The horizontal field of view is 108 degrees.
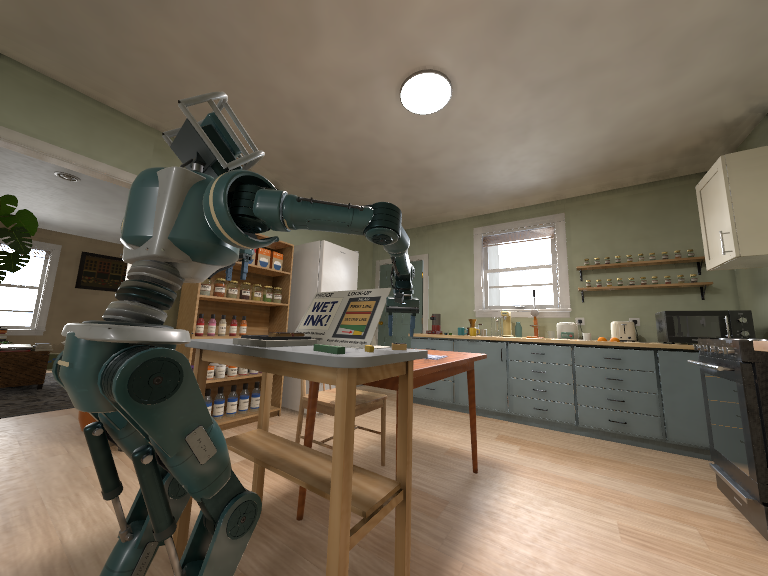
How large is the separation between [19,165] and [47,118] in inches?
79.88

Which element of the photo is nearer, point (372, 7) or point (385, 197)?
point (372, 7)

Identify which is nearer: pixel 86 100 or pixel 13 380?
pixel 86 100

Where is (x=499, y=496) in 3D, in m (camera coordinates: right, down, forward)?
(0.648, 1.170, 1.577)

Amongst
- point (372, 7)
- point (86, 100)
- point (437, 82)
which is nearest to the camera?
point (372, 7)

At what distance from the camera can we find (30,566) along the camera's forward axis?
104.0 centimetres

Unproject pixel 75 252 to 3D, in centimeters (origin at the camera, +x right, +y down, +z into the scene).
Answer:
(-600.6, -69.1, 547.1)

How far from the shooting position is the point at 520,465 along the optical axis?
1.954 meters

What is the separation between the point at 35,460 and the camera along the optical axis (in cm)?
181.4

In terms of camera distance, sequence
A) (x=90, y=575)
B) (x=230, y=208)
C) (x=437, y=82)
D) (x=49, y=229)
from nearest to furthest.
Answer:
1. (x=230, y=208)
2. (x=90, y=575)
3. (x=437, y=82)
4. (x=49, y=229)

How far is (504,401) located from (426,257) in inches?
88.13

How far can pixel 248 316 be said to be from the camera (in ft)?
9.710

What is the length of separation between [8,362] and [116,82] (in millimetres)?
3854

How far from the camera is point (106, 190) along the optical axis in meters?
3.551

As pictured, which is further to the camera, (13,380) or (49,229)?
(49,229)

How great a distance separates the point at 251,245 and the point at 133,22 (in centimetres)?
194.0

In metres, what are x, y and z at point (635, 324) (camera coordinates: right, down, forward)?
(2.563, 0.372, 2.864)

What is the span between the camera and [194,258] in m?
0.672

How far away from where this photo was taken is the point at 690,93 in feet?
6.161

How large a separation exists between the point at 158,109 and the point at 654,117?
12.322 feet

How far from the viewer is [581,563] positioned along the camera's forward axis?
3.717ft

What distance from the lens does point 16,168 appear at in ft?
10.148

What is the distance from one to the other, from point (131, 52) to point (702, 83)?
3.585 meters
